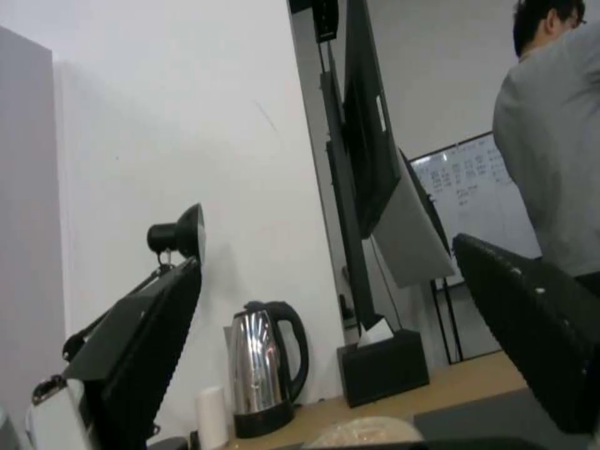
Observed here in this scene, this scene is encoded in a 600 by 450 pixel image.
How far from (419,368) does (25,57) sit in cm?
139.8

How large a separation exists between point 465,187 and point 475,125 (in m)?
0.67

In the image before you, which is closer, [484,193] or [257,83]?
[257,83]

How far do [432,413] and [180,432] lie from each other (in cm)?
68.9

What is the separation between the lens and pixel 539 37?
1215mm

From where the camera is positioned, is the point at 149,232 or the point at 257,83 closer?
the point at 149,232

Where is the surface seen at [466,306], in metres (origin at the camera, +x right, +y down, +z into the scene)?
(1.600, 0.548, 2.871)

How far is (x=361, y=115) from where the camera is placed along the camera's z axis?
0.96 meters

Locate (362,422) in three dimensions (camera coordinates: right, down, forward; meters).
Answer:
(0.088, 0.200, 0.416)

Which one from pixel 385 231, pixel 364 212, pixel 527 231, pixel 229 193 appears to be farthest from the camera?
pixel 527 231

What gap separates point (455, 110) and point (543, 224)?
7.040 ft

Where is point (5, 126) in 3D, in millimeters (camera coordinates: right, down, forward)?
(-885, -235, 896)

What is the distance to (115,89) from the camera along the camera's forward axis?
1.04 meters

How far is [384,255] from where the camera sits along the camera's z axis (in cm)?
210.0

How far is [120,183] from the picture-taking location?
1000 millimetres

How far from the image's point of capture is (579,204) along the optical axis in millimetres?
1028

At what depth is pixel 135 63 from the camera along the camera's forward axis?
3.422 feet

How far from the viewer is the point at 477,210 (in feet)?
8.46

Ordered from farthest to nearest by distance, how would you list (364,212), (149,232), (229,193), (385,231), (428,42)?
(428,42)
(385,231)
(364,212)
(229,193)
(149,232)

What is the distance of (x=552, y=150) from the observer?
3.474 ft

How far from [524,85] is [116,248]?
1.52 m

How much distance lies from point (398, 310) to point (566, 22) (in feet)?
7.18

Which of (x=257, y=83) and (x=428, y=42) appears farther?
(x=428, y=42)
